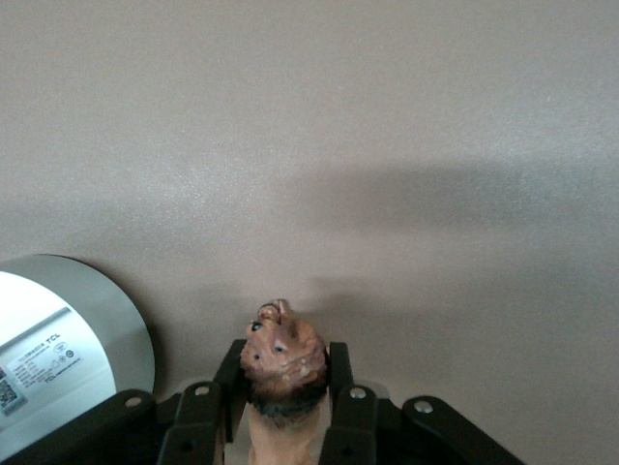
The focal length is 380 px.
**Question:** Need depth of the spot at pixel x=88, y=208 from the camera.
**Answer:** 19 centimeters.

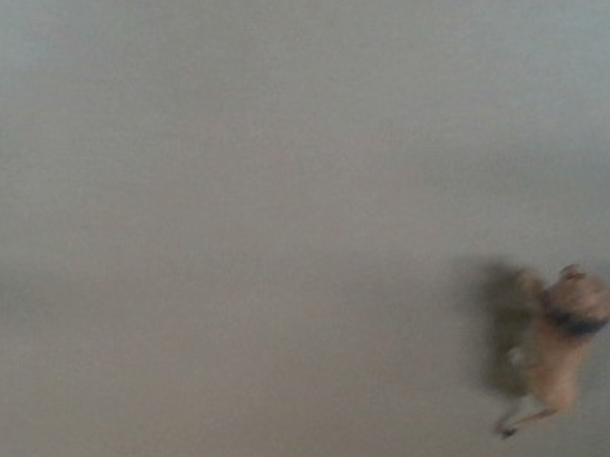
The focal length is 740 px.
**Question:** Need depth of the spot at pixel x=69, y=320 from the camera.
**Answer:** 46 centimeters.

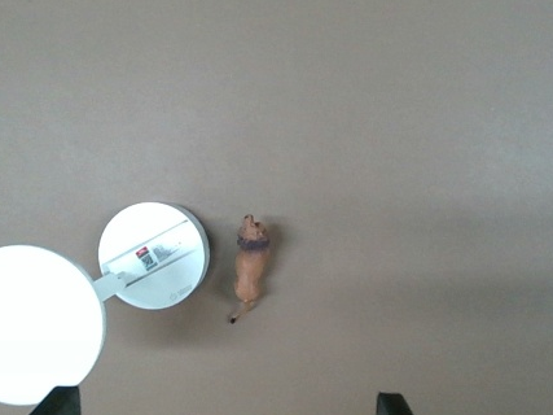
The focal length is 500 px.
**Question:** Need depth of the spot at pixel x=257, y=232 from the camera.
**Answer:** 50 centimeters.

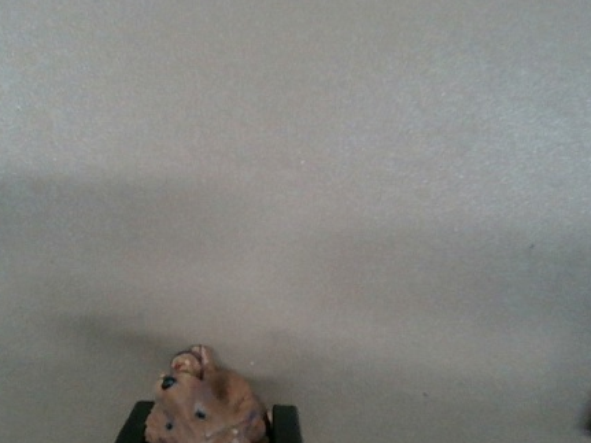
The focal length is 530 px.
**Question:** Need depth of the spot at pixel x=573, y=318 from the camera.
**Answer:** 19 centimeters.

